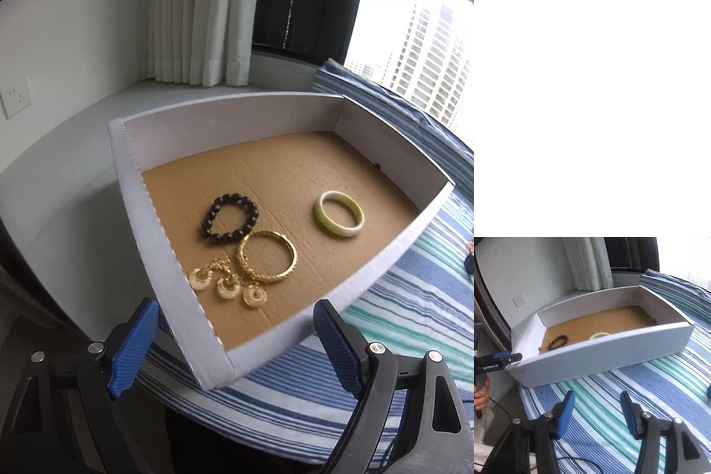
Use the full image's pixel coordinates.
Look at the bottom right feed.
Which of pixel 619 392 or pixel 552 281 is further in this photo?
pixel 552 281

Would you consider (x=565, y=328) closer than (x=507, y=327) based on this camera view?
Yes

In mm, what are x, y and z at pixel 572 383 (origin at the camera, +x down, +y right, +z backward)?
(70, -50, -274)

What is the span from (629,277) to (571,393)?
0.74 meters

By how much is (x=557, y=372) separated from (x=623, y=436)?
19.9cm

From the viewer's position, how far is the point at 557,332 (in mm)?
440

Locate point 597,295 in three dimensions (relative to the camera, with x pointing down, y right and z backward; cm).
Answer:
(-24.7, 1.8, -41.4)

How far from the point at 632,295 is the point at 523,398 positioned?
565 millimetres

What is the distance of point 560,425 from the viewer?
0.224ft

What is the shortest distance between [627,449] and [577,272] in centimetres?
100.0

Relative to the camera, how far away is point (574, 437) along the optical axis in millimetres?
182

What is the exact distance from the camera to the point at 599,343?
20.2 centimetres

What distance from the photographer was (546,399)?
0.26m

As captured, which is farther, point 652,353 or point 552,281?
point 552,281

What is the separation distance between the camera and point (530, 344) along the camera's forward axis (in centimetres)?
34.1

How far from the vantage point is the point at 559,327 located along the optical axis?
1.529 ft

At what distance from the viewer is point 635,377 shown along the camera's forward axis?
0.24 metres
